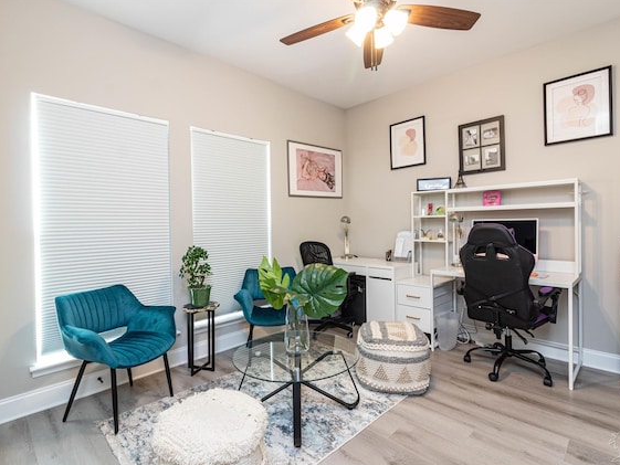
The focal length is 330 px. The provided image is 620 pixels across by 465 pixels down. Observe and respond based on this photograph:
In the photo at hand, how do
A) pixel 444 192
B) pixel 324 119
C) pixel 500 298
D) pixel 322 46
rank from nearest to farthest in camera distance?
pixel 500 298 < pixel 322 46 < pixel 444 192 < pixel 324 119

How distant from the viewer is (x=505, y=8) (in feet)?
7.99

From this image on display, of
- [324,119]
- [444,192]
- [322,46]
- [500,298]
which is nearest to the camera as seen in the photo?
[500,298]

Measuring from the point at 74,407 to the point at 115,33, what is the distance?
9.21 ft

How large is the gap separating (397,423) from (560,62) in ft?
10.6

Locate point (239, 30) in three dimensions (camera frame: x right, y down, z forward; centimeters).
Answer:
(-58, -167, 274)

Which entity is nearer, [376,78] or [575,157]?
[575,157]

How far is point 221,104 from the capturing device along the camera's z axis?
3.30 m

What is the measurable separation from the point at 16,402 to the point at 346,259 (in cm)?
325

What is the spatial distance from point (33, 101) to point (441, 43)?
3.23 m

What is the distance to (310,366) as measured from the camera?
6.85 feet

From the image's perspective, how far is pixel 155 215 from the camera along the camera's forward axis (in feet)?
9.44

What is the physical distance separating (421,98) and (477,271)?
220cm

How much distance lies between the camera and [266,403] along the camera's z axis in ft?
7.54

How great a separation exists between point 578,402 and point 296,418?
1933mm

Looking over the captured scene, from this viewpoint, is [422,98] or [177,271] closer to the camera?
[177,271]

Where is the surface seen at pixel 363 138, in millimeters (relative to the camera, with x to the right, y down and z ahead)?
(721, -1270, 4429)

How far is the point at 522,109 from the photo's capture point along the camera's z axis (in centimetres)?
306

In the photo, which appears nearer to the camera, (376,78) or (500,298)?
(500,298)

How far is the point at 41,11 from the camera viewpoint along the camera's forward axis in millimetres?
2314

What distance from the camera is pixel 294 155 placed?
396cm

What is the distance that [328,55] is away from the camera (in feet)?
10.2

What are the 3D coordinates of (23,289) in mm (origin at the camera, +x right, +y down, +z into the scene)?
(-1927, 386, 2266)
